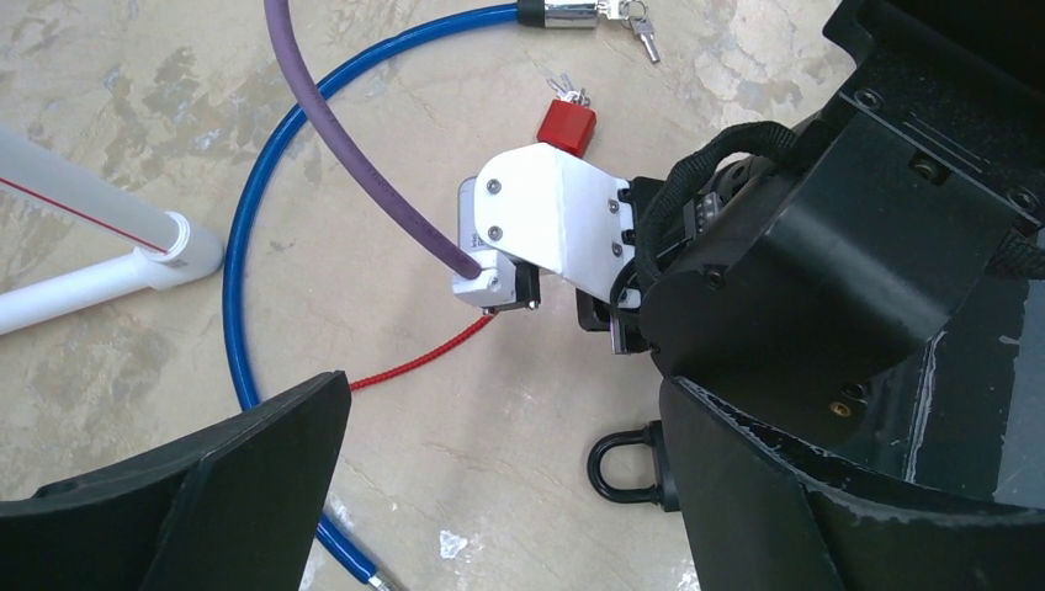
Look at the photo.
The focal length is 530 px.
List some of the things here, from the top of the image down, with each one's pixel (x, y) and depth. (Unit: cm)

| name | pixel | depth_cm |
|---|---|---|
| silver key | [642, 27] | 40.2 |
| red padlock | [567, 126] | 36.6 |
| white plastic pipe | [30, 171] | 23.4 |
| white plastic pipe | [197, 253] | 33.8 |

